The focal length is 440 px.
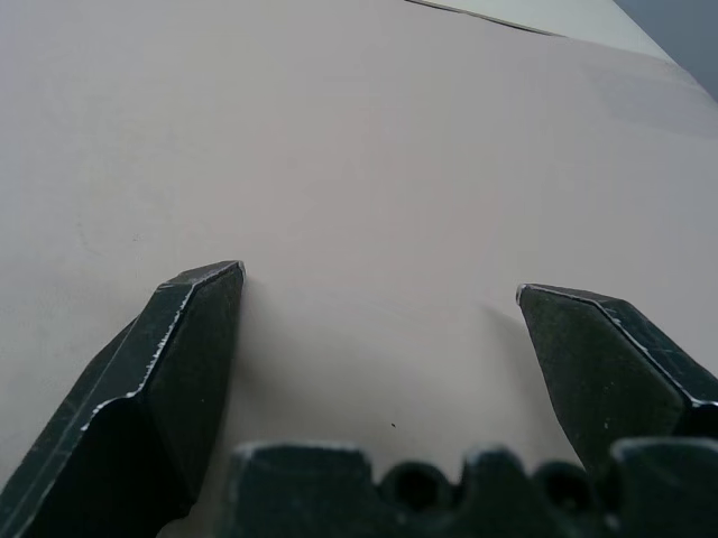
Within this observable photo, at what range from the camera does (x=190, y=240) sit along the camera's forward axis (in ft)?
0.367

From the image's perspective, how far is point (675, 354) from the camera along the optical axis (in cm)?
6.4

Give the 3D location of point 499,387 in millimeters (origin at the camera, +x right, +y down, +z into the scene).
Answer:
(35, 28, 104)

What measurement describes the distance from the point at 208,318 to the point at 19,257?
0.057m

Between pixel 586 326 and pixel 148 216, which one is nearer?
pixel 586 326

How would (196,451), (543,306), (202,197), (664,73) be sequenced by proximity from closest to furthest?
(196,451)
(543,306)
(202,197)
(664,73)

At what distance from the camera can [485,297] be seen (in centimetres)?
12.0

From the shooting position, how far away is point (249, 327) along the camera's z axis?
3.92 inches

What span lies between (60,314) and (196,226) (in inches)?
1.46

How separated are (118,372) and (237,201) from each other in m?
0.073

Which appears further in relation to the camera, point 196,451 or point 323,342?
point 323,342

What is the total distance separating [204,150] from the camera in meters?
0.134

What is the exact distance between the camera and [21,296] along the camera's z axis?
3.66 inches

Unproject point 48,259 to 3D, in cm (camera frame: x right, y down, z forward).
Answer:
(-6.9, -0.2, 10.0)

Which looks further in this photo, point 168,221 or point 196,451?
point 168,221

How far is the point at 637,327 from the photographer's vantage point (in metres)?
0.068

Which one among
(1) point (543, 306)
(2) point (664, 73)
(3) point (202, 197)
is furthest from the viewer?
(2) point (664, 73)

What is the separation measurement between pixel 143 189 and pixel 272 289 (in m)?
0.047

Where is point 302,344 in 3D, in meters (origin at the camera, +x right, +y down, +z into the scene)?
(-0.011, 0.017, 0.100)

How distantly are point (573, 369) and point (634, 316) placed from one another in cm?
1.4

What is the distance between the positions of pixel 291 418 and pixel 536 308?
55 mm

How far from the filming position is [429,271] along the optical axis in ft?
0.400

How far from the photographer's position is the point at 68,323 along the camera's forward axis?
0.301 ft
